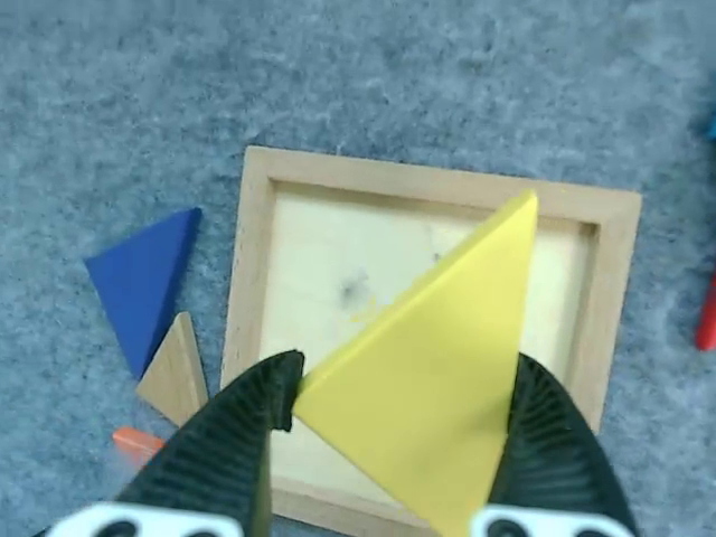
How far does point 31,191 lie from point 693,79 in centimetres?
22.9

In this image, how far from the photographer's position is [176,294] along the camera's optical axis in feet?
0.596

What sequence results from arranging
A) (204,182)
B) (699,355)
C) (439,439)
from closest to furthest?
(439,439), (699,355), (204,182)

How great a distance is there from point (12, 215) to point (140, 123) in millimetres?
67

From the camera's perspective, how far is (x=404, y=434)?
0.362 ft

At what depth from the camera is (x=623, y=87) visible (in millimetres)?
147

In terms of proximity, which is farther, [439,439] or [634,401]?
[634,401]

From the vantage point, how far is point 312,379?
0.107 meters

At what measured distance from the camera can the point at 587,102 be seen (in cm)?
14.9

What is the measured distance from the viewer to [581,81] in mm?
149

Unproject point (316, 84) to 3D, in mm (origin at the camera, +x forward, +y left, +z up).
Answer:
(167, 18, 61)

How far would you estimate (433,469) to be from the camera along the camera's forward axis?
0.114 meters

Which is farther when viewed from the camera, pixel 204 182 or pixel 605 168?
pixel 204 182

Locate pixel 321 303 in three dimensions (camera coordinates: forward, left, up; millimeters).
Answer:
(170, 16, -12)

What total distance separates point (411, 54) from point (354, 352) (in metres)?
0.103

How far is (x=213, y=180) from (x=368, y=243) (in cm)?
6.1

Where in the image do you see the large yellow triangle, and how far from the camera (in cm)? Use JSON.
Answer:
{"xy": [437, 369], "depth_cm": 10.5}

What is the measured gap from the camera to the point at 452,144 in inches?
6.24
